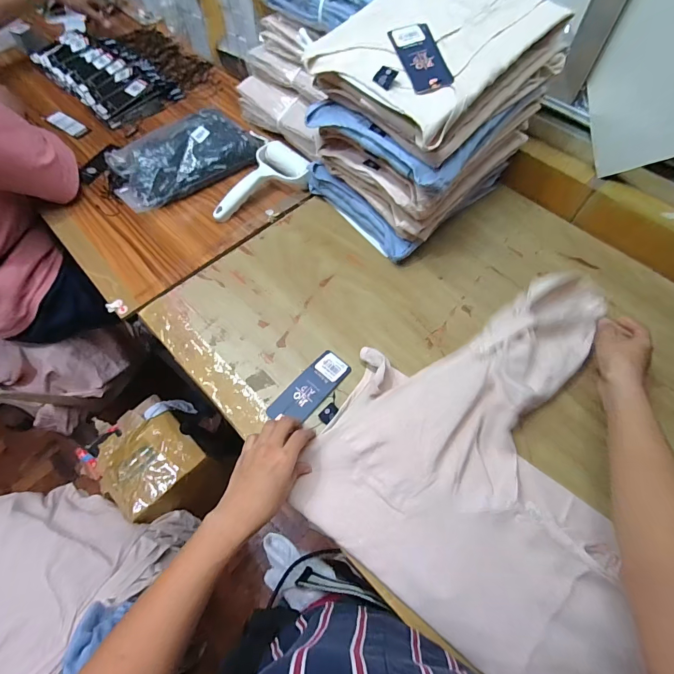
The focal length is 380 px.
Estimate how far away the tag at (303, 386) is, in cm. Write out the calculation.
Endpoints: (333, 352), (269, 419)
Physical size ~ 12.0 cm
Size in the image = sqrt((333 - 269)**2 + (419 - 352)**2) = 93 px
Depth = focal length * physical size / size in the image = 380 * 12.0 / 93 = 49.0 cm
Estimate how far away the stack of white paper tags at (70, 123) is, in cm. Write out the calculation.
Endpoints: (50, 114), (85, 135)
Physical size ~ 8.5 cm
Size in the image = sqrt((85 - 50)**2 + (135 - 114)**2) = 41 px
Depth = focal length * physical size / size in the image = 380 * 8.5 / 41 = 78.8 cm
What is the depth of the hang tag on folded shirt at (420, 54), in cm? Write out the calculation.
Endpoints: (406, 26), (436, 90)
Physical size ~ 8.4 cm
Size in the image = sqrt((436 - 406)**2 + (90 - 26)**2) = 71 px
Depth = focal length * physical size / size in the image = 380 * 8.4 / 71 = 45.0 cm
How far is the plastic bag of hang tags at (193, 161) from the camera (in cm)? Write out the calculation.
Endpoints: (116, 197), (251, 132)
Physical size ~ 27.3 cm
Size in the image = sqrt((251 - 116)**2 + (197 - 132)**2) = 150 px
Depth = focal length * physical size / size in the image = 380 * 27.3 / 150 = 69.2 cm
